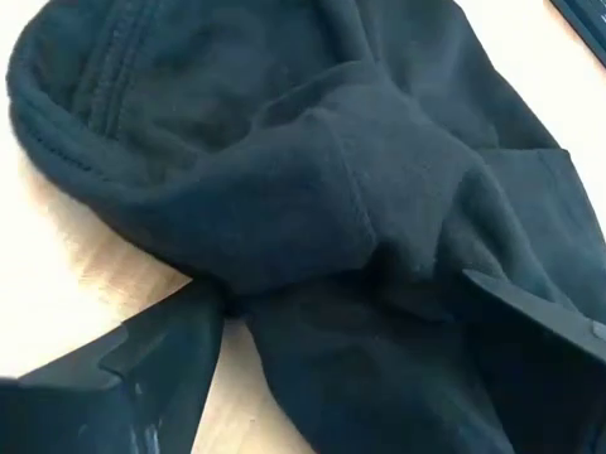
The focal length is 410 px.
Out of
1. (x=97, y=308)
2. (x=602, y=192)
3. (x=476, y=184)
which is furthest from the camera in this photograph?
(x=602, y=192)

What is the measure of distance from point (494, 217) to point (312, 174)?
0.213 ft

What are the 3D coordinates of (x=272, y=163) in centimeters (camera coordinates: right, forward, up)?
(-0.7, 9.5, 1.5)

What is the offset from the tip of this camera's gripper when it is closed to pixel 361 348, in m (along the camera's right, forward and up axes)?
(0.006, 0.000, -0.014)

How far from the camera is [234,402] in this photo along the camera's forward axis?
0.340 ft

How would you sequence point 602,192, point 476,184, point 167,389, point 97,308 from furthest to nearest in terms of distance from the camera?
point 602,192
point 476,184
point 97,308
point 167,389

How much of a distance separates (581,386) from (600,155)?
1.011ft

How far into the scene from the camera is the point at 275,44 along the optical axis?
0.142 m

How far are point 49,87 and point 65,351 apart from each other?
6.5 cm

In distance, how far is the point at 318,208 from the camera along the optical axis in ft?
0.317

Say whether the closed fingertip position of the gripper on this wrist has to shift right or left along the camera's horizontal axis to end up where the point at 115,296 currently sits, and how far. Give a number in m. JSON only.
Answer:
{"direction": "left", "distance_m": 0.055}

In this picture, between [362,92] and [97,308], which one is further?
[362,92]

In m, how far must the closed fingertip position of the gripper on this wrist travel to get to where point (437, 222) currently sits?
0.033

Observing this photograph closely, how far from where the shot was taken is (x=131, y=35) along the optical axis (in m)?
0.116

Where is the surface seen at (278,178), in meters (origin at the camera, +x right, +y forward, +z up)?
(-0.006, 0.095, 0.011)

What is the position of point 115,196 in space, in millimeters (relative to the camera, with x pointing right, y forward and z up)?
(-44, 96, 7)

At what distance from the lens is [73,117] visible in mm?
102

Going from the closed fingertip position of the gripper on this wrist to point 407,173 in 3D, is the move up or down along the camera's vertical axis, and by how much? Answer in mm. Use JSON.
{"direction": "up", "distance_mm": 33}

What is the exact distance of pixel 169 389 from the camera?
0.072 meters

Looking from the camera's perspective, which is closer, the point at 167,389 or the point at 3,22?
the point at 167,389

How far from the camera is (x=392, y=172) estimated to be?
0.106m

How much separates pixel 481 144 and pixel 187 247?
0.142 meters

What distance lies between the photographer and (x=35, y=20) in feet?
0.341

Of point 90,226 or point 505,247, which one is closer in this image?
point 90,226

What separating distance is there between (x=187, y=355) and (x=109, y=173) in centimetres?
5.1

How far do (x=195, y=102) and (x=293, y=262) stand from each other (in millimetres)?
58

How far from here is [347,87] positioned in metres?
0.126
